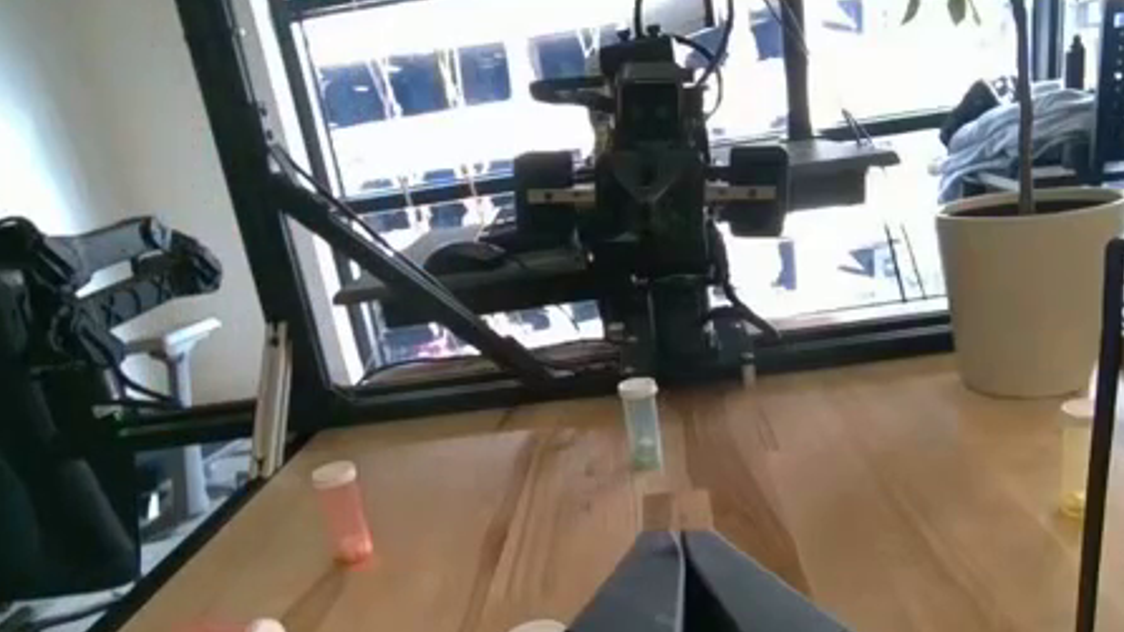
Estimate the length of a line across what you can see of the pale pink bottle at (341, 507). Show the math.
Physical span ≈ 6.5 cm
Opposite edges: (332, 464), (353, 563)
Apparent span = √((353 − 332)² + (563 − 464)²) = 101 px
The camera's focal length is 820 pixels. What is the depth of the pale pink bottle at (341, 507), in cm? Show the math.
Distance = focal length × physical span ÷ apparent span = 820 × 6.5 ÷ 101 = 52.8 cm
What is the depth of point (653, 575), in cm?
8.9
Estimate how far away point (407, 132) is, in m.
3.653
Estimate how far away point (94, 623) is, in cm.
47.8
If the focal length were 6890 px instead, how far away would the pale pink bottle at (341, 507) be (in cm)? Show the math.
Distance = focal length × physical span ÷ apparent span = 6890 × 6.5 ÷ 101 = 443.4 cm
